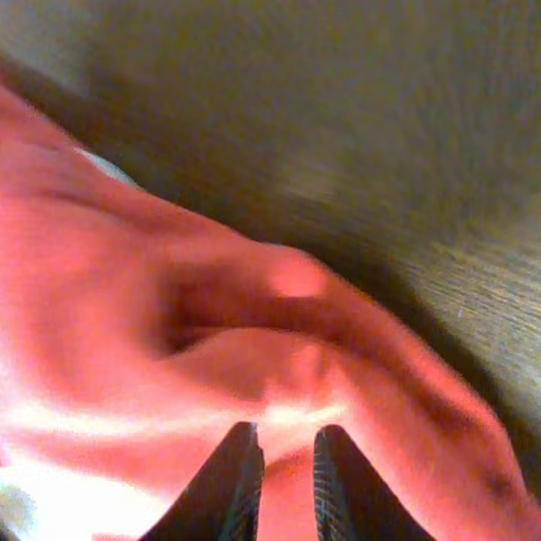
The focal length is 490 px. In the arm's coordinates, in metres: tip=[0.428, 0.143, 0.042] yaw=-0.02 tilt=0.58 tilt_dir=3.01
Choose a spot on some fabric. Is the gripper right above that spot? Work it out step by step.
Fabric: pixel (148, 329)
Going straight down, the gripper lands at: (337, 393)
Gap right in the picture ≈ -0.047 m
Gap up in the picture ≈ 0.008 m
Picture right, in the arm's axes = (cos(yaw), sin(yaw)) = (cos(-0.02), sin(-0.02)) = (1.000, -0.020)
Picture up, in the arm's axes = (-sin(yaw), cos(yaw)) = (0.020, 1.000)
Move = gap right · picture right + gap up · picture up = -0.047 · (1.000, -0.020) + 0.008 · (0.020, 1.000) = (-0.047, 0.009) m
Goal = tip + move = (0.428, 0.143) + (-0.047, 0.009) = (0.381, 0.152) m
Distance to move = √((-0.047)² + 0.009²) = 0.048 m
Lined up (within 0.02 m)? 0.048 ≥ 0.02, so no
